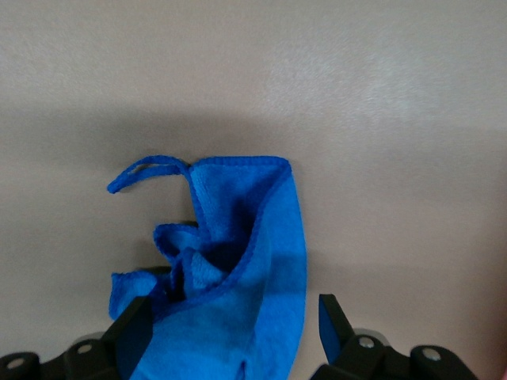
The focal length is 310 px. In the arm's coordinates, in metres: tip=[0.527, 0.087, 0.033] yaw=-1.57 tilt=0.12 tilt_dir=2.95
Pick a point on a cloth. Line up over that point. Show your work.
Cloth: at (227, 304)
Where the gripper would land: (235, 302)
Gap right in the picture ≈ -0.002 m
Gap up in the picture ≈ 0.008 m
Picture right, in the arm's axes = (cos(yaw), sin(yaw)) = (cos(-1.57), sin(-1.57)) = (0.001, -1.000)
Picture up, in the arm's axes = (-sin(yaw), cos(yaw)) = (1.000, 0.001)
Move = gap right × picture right + gap up × picture up = -0.002 × (0.001, -1.000) + 0.008 × (1.000, 0.001) = (0.008, 0.002) m
New position = tip + move = (0.527, 0.087) + (0.008, 0.002) = (0.535, 0.089) m
Distance to move = √(0.008² + 0.002²) = 0.008 m
Already lined up (within 0.02 m)? 0.008 < 0.02, so yes
